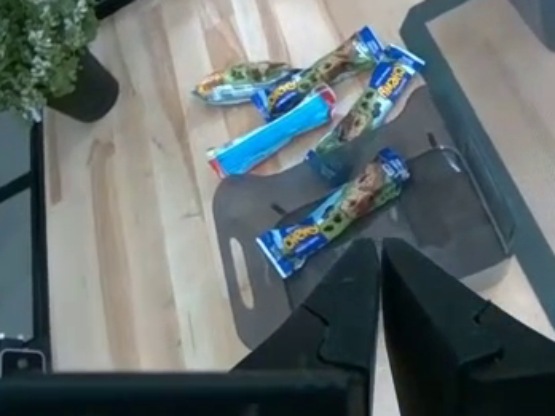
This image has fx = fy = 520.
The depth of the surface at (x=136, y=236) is 53.1 centimeters.
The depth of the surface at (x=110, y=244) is 54.2 centimeters.
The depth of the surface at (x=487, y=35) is 43.3 centimeters.
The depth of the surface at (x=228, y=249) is 39.4 centimeters.
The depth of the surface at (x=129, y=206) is 54.9 centimeters.
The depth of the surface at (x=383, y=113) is 43.9 centimeters.
